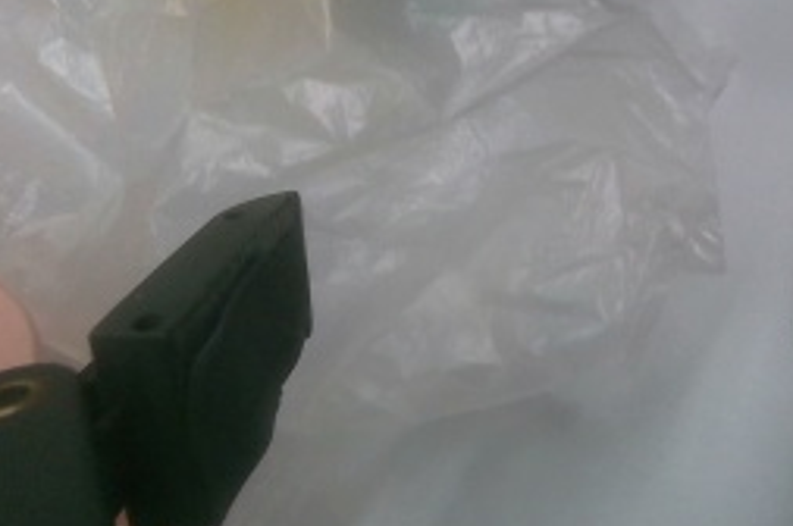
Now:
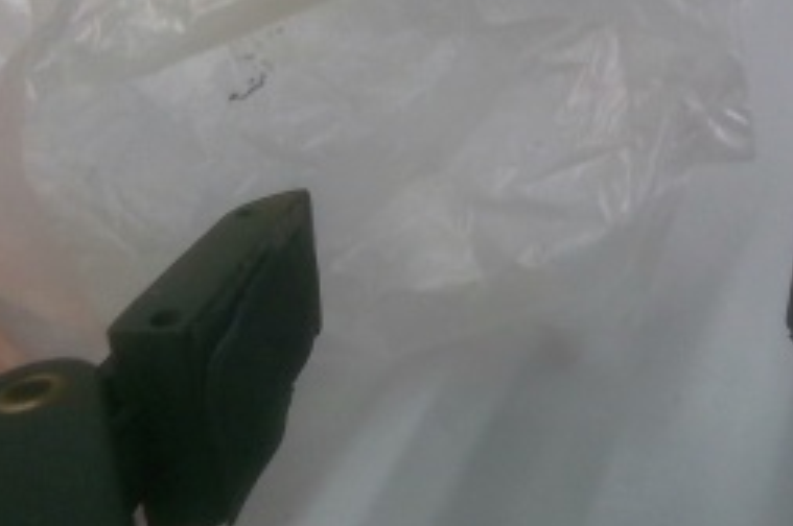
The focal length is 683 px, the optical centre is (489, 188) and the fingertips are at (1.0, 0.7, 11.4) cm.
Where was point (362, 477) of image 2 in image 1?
out of view
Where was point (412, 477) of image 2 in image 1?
out of view
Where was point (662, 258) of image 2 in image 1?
[652, 349]
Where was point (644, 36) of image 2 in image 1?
[637, 164]
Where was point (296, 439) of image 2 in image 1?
[333, 493]
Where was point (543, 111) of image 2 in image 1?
[552, 221]
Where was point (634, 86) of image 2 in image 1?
[628, 207]
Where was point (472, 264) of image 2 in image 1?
[491, 349]
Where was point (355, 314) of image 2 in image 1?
[388, 386]
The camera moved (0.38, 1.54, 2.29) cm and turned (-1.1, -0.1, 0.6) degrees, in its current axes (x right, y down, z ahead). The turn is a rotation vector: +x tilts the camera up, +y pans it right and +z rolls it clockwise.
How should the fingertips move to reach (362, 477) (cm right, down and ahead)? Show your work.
In image 1: out of view, so can't triangulate
Estimated depth ≈ 13.7 cm
Right of the camera = (x - centre x) * depth / focal length = (362 - 489) * 13.7 / 683 = -2.5 cm
Down from the camera = (y - centre y) * depth / focal length = (477 - 188) * 13.7 / 683 = 5.8 cm
Offset = (right, down, depth) - fingertips = (-2.5, 5.8, 13.7) - (1.0, 0.7, 11.4) = (-3.5, 5.1, 2.3) cm
Between the fingers? no
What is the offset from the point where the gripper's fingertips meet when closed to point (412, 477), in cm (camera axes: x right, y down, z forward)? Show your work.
In image 1: out of view, so can't triangulate
Estimated depth ≈ 13.6 cm
Right of the camera = (x - centre x) * depth / focal length = (412 - 489) * 13.6 / 683 = -1.5 cm
Down from the camera = (y - centre y) * depth / focal length = (477 - 188) * 13.6 / 683 = 5.8 cm
Offset = (right, down, depth) - fingertips = (-1.5, 5.8, 13.6) - (1.0, 0.7, 11.4) = (-2.5, 5.1, 2.2) cm
Between the fingers? no
